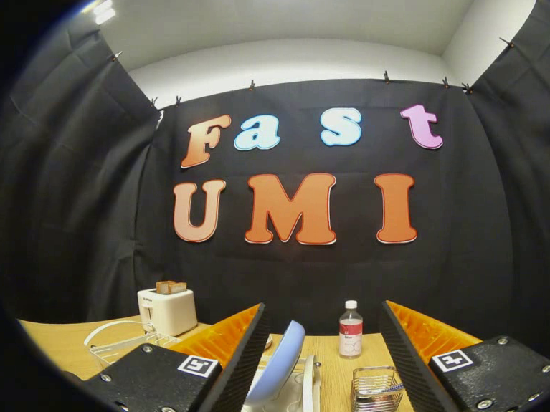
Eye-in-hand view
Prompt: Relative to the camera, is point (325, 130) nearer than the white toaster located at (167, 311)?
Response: No.

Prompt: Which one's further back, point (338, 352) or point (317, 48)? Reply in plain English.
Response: That would be point (317, 48).

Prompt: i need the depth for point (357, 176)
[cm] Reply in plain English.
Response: 84.7 cm, roughly.

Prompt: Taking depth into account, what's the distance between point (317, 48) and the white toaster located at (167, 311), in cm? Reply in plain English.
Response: The distance is about 236.2 cm.

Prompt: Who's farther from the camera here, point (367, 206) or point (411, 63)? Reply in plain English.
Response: Point (411, 63) is the more distant one.

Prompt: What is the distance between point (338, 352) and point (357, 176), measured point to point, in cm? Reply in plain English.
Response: It's about 69.9 cm.

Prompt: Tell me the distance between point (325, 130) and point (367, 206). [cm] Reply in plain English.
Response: Roughly 42.1 cm in a straight line.

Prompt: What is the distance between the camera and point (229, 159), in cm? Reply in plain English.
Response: Looks like 102.6 cm.

